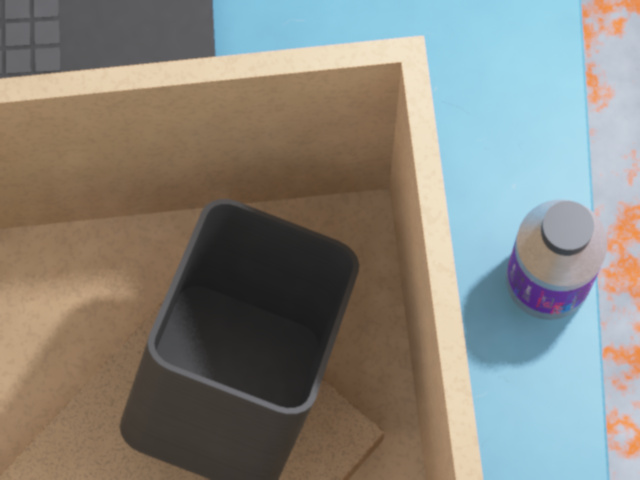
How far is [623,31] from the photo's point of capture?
2087 mm

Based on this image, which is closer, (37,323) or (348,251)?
(348,251)

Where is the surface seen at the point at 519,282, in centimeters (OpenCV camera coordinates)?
(12.2, 2.6, 128.0)

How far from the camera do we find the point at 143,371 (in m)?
1.159

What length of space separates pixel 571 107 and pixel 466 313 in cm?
15.6

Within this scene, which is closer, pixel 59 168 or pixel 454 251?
pixel 59 168

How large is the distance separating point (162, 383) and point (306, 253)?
140 mm

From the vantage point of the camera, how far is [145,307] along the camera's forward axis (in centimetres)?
131.7

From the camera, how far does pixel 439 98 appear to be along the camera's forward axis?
1362 millimetres

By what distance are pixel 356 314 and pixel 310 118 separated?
0.166 metres

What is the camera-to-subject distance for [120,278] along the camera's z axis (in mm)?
1323

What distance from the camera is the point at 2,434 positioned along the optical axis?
129.4cm

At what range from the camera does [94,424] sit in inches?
49.92

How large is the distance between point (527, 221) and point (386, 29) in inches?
7.76

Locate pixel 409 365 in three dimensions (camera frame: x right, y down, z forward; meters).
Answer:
(0.056, 0.079, 1.306)

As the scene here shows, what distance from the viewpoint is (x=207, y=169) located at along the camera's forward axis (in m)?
1.267
